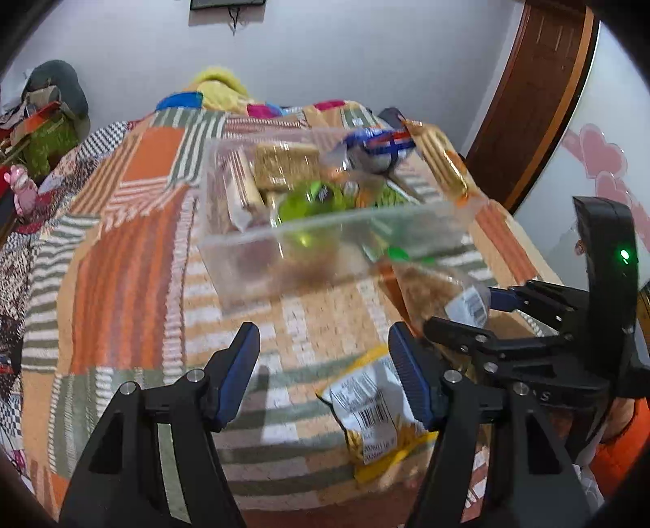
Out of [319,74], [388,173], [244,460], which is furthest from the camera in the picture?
[319,74]

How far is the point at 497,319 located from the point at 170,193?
41.9 cm

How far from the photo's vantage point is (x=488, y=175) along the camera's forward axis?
1.731m

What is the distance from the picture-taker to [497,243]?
10.74 inches

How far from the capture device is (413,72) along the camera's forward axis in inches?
50.61

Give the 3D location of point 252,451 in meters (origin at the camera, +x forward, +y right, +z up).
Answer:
(0.119, -0.046, -0.119)

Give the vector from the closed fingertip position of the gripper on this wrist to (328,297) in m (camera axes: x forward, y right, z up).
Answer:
(0.067, 0.003, 0.007)

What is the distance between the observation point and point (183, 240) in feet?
0.738

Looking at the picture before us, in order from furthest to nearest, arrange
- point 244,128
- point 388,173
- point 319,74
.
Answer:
point 319,74
point 244,128
point 388,173

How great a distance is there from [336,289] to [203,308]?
0.111 m

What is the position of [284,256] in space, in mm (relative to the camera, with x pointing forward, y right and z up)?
(165, -27, 4)

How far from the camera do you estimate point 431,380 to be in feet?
0.239

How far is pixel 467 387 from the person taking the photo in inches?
2.56

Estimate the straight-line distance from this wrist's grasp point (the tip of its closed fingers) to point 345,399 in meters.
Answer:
0.049

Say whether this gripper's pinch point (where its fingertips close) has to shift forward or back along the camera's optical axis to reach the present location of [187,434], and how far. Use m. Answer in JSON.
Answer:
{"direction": "back", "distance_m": 0.083}

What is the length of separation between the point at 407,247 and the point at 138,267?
0.853 ft

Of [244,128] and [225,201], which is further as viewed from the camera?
[244,128]

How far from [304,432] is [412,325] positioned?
0.112 meters

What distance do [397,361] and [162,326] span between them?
182 millimetres

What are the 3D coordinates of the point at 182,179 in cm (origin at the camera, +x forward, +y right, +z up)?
(38.9, -26.5, 15.3)

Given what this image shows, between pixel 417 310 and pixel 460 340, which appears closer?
pixel 460 340

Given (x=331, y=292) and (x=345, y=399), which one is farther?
(x=331, y=292)

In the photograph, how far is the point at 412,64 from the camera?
1.228m

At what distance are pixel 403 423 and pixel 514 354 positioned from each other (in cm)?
7.5

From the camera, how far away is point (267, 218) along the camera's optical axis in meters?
0.185

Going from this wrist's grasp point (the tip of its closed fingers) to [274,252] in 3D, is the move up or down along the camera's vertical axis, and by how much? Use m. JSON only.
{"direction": "up", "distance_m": 0.041}

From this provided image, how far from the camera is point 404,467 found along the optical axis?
113 millimetres
